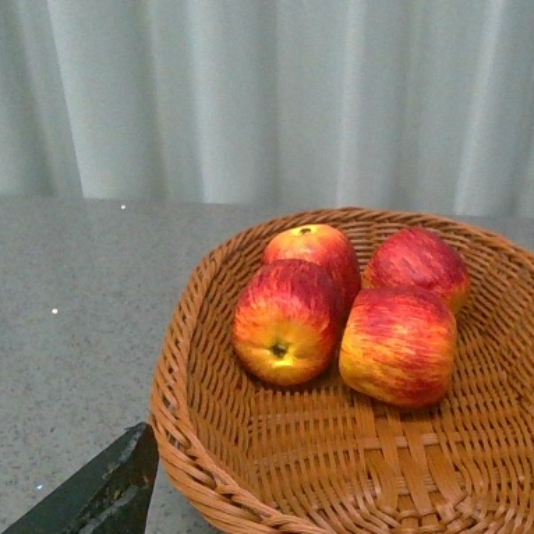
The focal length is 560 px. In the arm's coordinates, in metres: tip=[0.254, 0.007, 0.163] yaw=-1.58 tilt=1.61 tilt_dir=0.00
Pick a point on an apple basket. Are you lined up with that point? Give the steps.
Apple basket: pixel (306, 523)
Going straight down, the gripper lands: below the picture
Offset right in the picture ≈ -0.014 m
Offset up in the picture ≈ 0.050 m
Picture right, in the arm's axes = (cos(yaw), sin(yaw)) = (cos(-1.58), sin(-1.58)) = (-0.009, -1.000)
Picture up, in the arm's axes = (-sin(yaw), cos(yaw)) = (1.000, -0.009)
Move = offset right × picture right + offset up × picture up = -0.014 × (-0.009, -1.000) + 0.050 × (1.000, -0.009) = (0.050, 0.014) m
Target = tip + move = (0.254, 0.007) + (0.050, 0.014) = (0.304, 0.021) m
Length of the move = √(0.050² + 0.014²) = 0.052 m
Lined up (within 0.02 m)? 0.052 ≥ 0.02, so no
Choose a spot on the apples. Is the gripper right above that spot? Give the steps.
Apples: pixel (398, 343)
Going straight down, the gripper lands: below the picture
Offset right in the picture ≈ 0.028 m
Offset up in the picture ≈ 0.171 m
Picture right, in the arm's axes = (cos(yaw), sin(yaw)) = (cos(-1.58), sin(-1.58)) = (-0.009, -1.000)
Picture up, in the arm's axes = (-sin(yaw), cos(yaw)) = (1.000, -0.009)
Move = offset right × picture right + offset up × picture up = 0.028 × (-0.009, -1.000) + 0.171 × (1.000, -0.009) = (0.171, -0.030) m
Target = tip + move = (0.254, 0.007) + (0.171, -0.030) = (0.425, -0.023) m
Length of the move = √(0.171² + (-0.030)²) = 0.174 m
Lined up (within 0.02 m)? 0.174 ≥ 0.02, so no
